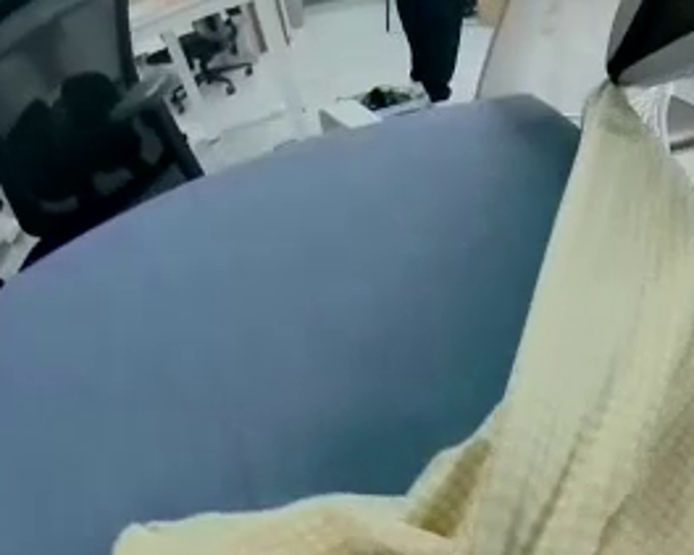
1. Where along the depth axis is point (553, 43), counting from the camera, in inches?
About 14.4 inches
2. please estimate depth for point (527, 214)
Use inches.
About 9.7 inches
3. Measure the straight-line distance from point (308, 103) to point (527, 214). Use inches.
About 95.4 inches
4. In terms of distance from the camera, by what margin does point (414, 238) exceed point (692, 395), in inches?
About 5.5 inches
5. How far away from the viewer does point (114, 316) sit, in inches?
About 11.6 inches
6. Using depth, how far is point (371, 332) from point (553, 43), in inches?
About 14.6 inches
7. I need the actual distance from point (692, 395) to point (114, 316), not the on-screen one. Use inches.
About 14.1 inches
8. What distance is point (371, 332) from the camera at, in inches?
About 8.4 inches
